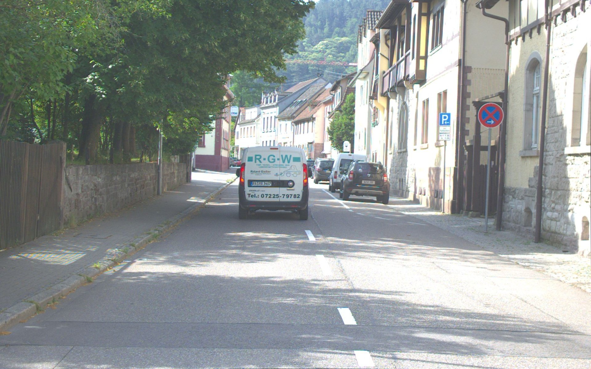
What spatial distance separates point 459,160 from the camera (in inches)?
1354

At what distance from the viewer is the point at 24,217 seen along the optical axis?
1533 cm

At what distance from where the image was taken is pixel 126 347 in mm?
8328

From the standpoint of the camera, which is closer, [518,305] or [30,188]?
[518,305]

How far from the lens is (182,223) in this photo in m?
23.1

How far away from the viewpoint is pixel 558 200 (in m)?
21.3

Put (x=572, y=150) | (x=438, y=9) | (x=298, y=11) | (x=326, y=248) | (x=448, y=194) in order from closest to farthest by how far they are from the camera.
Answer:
1. (x=326, y=248)
2. (x=572, y=150)
3. (x=298, y=11)
4. (x=448, y=194)
5. (x=438, y=9)

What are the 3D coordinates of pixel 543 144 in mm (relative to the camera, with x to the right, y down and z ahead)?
(5623, -811, 23717)

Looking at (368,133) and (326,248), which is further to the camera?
(368,133)

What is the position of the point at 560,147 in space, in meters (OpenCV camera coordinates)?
(5.41, -0.68, 21.41)

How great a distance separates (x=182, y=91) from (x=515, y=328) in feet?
50.0

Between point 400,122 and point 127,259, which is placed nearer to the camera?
point 127,259

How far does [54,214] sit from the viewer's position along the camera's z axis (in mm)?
17605

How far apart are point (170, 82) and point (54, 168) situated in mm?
7003

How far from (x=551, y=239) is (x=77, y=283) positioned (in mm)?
12552

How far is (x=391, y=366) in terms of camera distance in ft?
25.6

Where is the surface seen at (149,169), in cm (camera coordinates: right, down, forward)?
(-425, -32, 3102)

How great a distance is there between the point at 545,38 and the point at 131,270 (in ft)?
41.7

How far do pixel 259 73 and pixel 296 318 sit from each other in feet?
78.4

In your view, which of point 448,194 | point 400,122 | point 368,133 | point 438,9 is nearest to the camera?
point 448,194

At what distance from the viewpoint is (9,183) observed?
1446 centimetres

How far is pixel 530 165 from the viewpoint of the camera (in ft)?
78.8

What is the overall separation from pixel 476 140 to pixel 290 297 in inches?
909
